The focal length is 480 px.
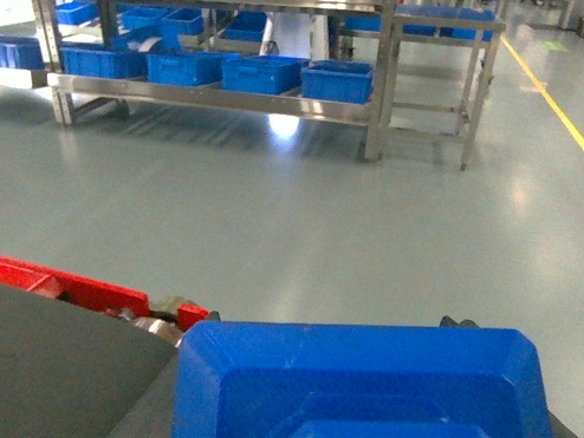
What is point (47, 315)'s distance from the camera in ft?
1.320

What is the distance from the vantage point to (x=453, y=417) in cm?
6.1

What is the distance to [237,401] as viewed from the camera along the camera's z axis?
0.060 meters

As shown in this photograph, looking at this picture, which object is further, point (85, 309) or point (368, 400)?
point (85, 309)

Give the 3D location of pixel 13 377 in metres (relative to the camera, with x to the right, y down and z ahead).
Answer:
(-0.204, 0.116, 0.346)

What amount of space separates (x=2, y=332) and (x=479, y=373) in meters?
0.418

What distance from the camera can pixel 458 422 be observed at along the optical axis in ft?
0.199

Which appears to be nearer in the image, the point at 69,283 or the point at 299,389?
the point at 299,389

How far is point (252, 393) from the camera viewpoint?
0.060 m

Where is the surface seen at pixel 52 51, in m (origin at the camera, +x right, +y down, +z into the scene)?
(-1.445, -1.015, 2.885)

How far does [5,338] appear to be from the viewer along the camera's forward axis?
0.377 metres

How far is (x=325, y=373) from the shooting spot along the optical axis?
6.1 centimetres

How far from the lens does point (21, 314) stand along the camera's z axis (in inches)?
15.76

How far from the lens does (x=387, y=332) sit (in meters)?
0.068

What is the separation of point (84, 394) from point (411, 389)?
1.128 feet

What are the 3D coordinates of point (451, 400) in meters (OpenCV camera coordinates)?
(0.020, 0.024, 0.061)

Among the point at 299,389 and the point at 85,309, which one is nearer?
the point at 299,389

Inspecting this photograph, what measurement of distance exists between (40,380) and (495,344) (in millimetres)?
368

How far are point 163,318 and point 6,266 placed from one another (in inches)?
6.74
